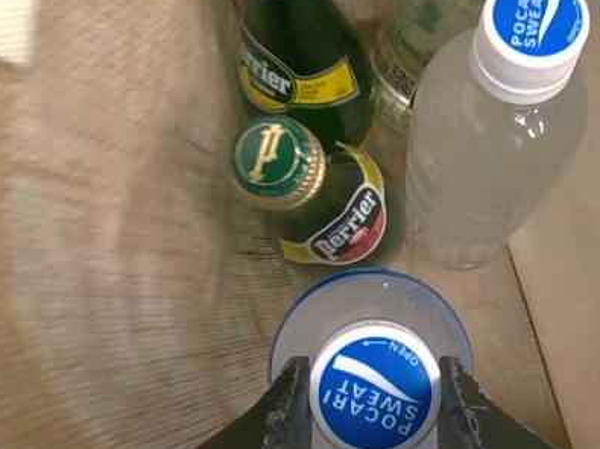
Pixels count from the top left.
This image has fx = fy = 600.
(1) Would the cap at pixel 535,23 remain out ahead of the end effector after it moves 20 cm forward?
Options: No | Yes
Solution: No
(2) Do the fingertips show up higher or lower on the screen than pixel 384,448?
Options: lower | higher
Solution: higher
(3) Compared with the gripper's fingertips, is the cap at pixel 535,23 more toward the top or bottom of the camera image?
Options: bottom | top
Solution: top
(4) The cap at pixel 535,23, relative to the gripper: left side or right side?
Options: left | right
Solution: right
